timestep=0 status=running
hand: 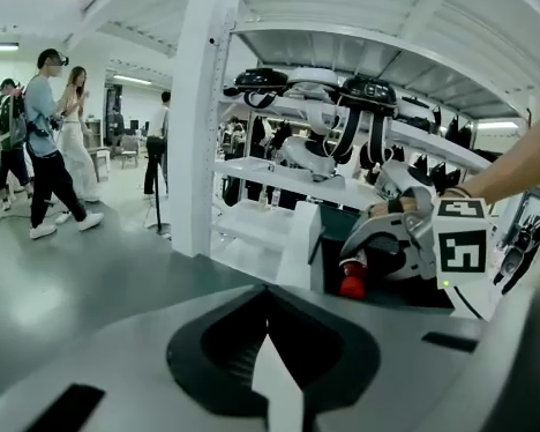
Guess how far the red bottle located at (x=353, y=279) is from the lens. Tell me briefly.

Close to 9.0 inches.

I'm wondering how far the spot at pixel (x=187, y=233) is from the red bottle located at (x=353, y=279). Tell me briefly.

46.2 inches

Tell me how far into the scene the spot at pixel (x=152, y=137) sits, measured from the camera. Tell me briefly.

Its depth is about 52.9 inches.

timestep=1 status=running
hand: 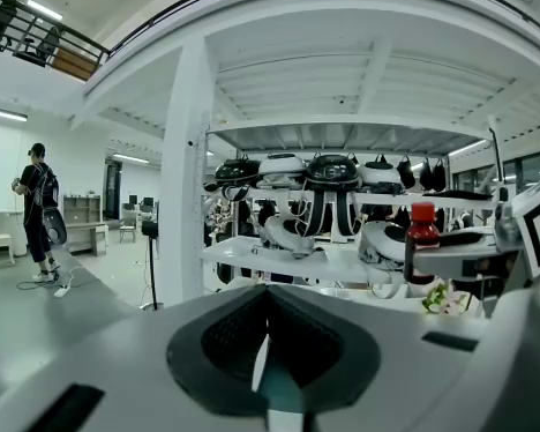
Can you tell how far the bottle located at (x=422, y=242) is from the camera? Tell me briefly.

Maybe 6.9 inches.

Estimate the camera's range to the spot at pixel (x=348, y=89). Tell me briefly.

72.0 inches.

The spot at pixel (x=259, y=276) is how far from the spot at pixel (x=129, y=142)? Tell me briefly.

Around 188.2 inches, point to point.

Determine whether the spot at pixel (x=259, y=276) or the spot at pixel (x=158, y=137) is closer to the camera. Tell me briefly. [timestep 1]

The closer one is the spot at pixel (x=259, y=276).

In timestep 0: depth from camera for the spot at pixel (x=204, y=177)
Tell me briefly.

Close to 42.0 inches.

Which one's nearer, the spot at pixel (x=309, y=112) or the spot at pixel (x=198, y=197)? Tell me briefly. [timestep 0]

the spot at pixel (x=309, y=112)

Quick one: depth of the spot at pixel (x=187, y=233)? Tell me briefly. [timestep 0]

About 46.1 inches from the camera.

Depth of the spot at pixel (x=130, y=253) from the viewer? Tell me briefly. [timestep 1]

It's 129.9 inches away.

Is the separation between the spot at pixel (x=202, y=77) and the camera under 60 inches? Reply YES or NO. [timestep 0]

YES

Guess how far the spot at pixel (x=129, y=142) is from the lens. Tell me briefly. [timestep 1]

The spot at pixel (x=129, y=142) sits about 141.3 inches away.

